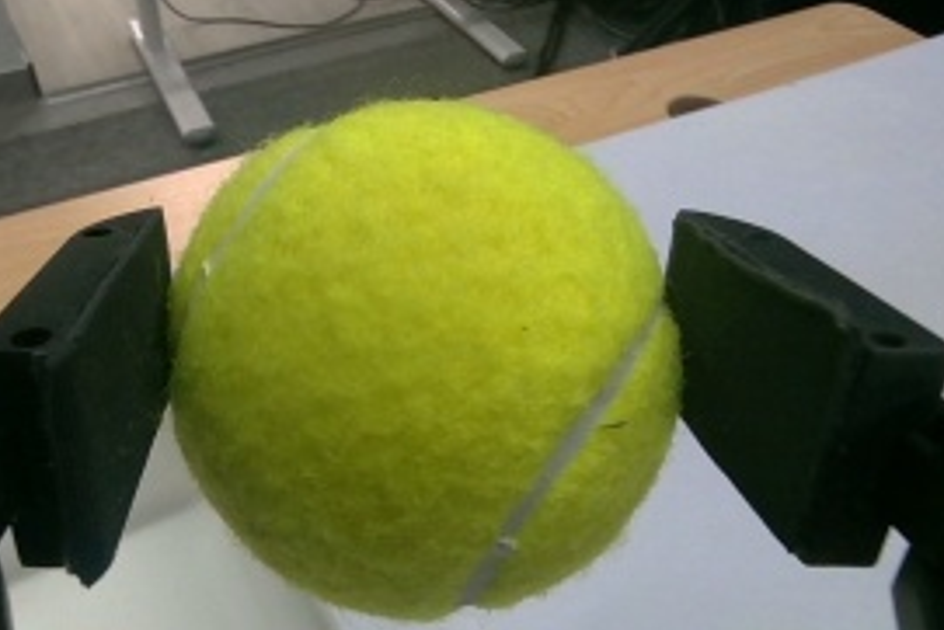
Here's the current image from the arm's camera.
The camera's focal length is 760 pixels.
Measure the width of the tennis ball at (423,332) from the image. The tennis ball at (423,332): about 6.6 cm.
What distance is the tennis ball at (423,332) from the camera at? Approximately 8.6 cm.
